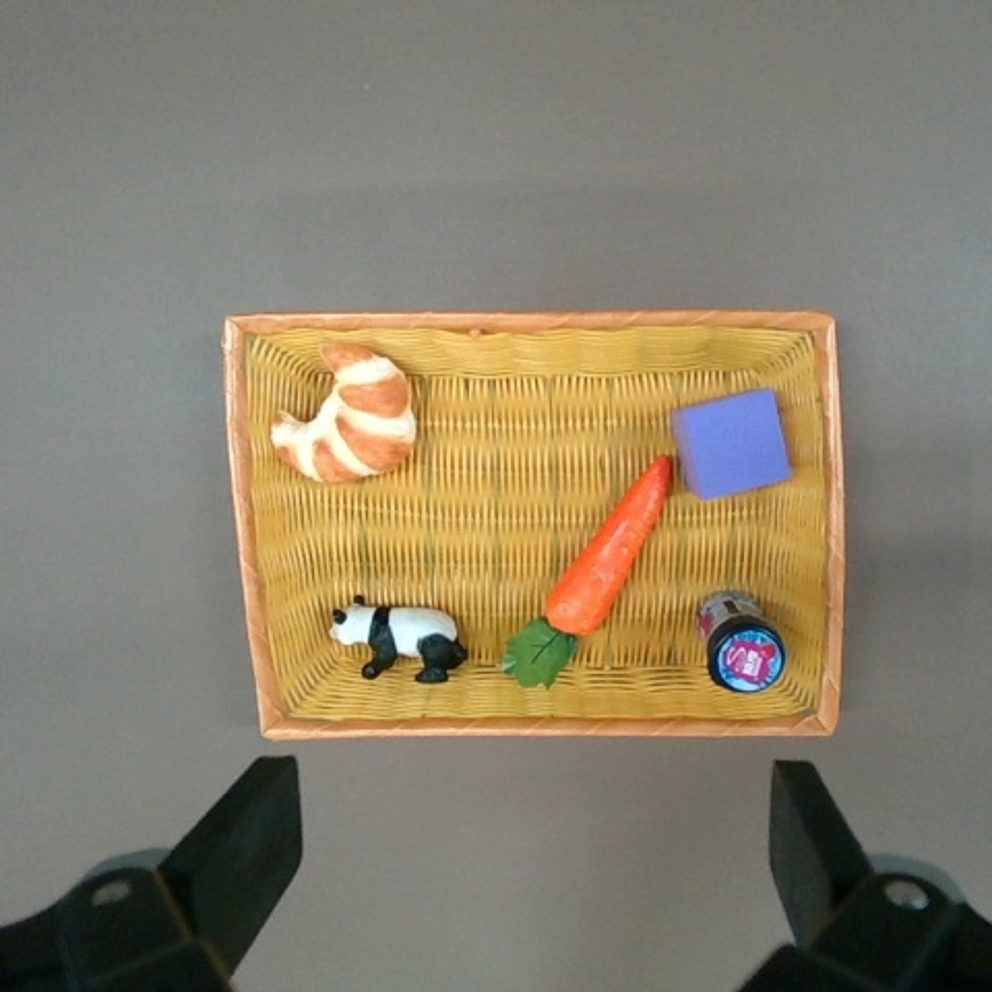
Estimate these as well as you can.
Q1. how far do I still have to push forward to be even with the purple-blue block near (728, 439)
Answer in cm.
A1. around 35.9 cm

Q2. how far do I still have to push forward to be even with the basket near (544, 408)
Answer in cm.
A2. around 42.3 cm

Q3. how far do I still have to push forward to be even with the croissant near (360, 435)
Answer in cm.
A3. around 37.3 cm

Q4. State the lateral offset of the croissant near (360, 435) with respect to the gripper tips. Answer in cm.
A4. left: 13.9 cm

